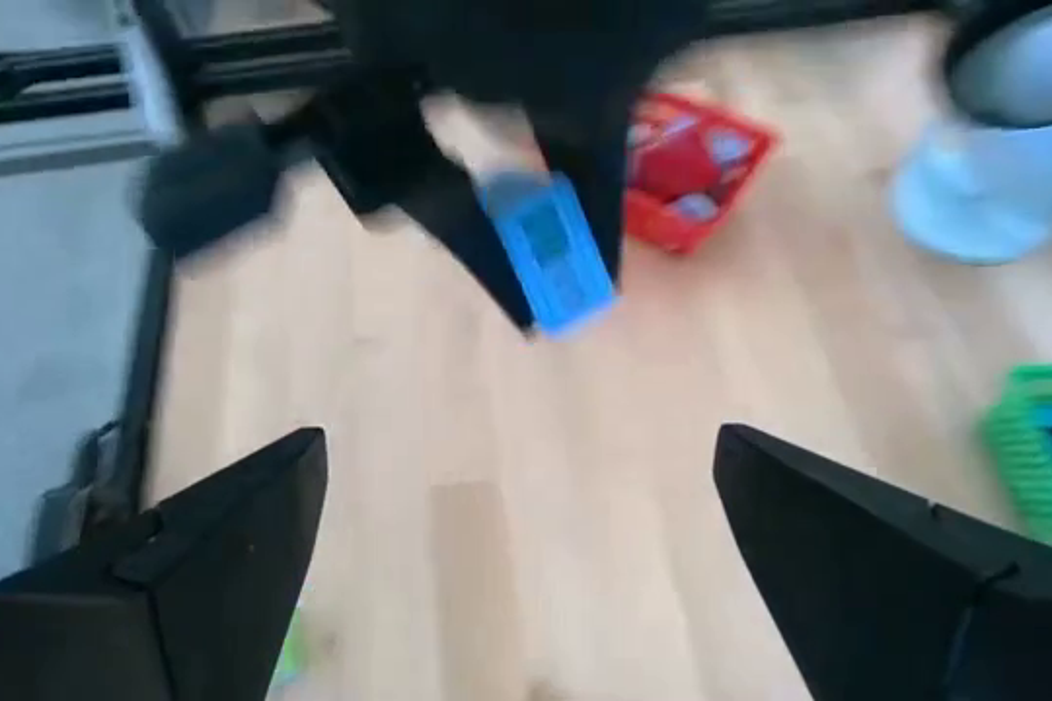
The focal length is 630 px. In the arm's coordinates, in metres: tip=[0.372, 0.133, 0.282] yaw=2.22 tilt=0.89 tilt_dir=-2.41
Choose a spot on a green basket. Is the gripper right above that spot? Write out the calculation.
Green basket: at (1031, 466)
Where the gripper would land: (536, 636)
Offset right in the picture ≈ 0.286 m
Offset up in the picture ≈ 0.084 m
Picture right, in the arm's axes = (cos(yaw), sin(yaw)) = (cos(2.22), sin(2.22)) = (-0.605, 0.797)
Picture up, in the arm's axes = (-sin(yaw), cos(yaw)) = (-0.797, -0.605)
Move = offset right × picture right + offset up × picture up = 0.286 × (-0.605, 0.797) + 0.084 × (-0.797, -0.605) = (-0.240, 0.177) m
Target = tip + move = (0.372, 0.133) + (-0.240, 0.177) = (0.132, 0.310) m
Distance to move = √((-0.240)² + 0.177²) = 0.298 m
Lined up (within 0.02 m)? 0.298 ≥ 0.02, so no
